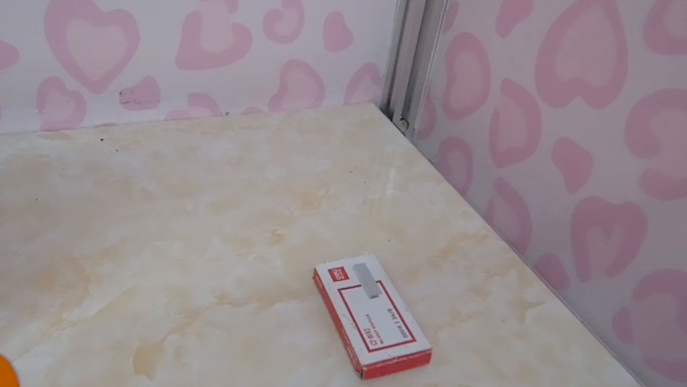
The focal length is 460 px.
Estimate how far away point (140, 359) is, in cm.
23.3
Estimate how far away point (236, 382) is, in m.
0.227
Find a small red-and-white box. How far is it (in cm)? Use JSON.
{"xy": [382, 338], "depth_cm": 23.7}
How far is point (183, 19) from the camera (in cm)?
40.2
